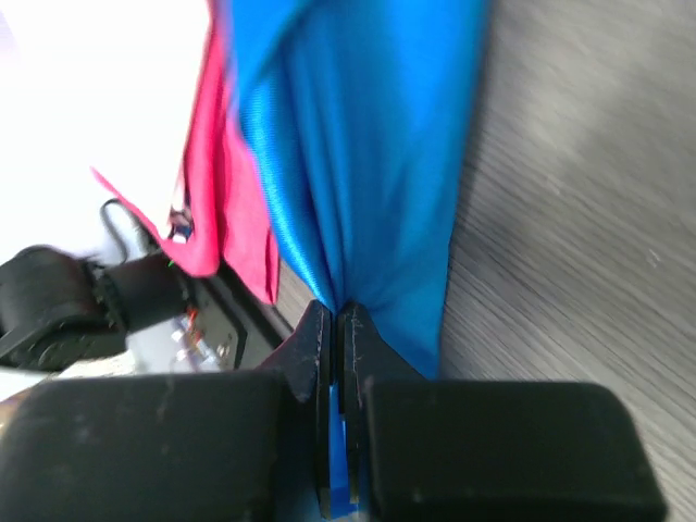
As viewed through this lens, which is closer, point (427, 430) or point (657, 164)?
point (427, 430)

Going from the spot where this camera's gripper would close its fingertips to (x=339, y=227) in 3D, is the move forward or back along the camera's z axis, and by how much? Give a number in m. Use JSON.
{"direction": "back", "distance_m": 0.025}

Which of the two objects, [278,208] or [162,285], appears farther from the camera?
[162,285]

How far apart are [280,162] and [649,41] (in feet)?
0.313

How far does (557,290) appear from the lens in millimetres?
138

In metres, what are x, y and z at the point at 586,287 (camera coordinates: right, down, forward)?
(0.073, 0.008, 0.130)

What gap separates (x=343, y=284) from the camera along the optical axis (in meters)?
0.127

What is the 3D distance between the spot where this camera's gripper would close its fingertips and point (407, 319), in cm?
2.3

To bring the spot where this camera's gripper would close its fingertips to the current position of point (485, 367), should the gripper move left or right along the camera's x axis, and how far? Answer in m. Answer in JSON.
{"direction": "right", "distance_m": 0.057}

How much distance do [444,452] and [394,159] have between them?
0.105 metres

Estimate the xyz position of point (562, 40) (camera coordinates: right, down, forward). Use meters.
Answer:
(0.058, -0.060, 0.115)

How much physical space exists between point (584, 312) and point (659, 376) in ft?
0.085

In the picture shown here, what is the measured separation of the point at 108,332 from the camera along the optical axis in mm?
323

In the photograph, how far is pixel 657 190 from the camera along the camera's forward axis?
10.9 centimetres

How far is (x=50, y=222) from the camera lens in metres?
0.602

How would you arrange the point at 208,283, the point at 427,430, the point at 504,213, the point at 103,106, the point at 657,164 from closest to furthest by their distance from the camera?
the point at 427,430, the point at 657,164, the point at 504,213, the point at 103,106, the point at 208,283

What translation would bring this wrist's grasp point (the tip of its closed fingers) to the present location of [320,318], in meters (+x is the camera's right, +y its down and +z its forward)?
(-0.006, -0.001, -0.027)

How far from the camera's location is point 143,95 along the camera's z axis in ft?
0.817

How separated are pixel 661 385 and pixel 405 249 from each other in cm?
8.4

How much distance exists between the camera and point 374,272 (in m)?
0.136

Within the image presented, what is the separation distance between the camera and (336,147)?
0.119 metres

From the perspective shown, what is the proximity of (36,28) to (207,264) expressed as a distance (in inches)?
9.49

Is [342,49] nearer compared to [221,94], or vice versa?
[342,49]

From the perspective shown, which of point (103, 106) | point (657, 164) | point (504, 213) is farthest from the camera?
point (103, 106)

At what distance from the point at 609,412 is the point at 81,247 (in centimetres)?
76.0

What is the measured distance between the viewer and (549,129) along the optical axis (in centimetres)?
12.5

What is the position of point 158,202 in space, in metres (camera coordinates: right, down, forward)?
(-0.128, -0.039, 0.283)
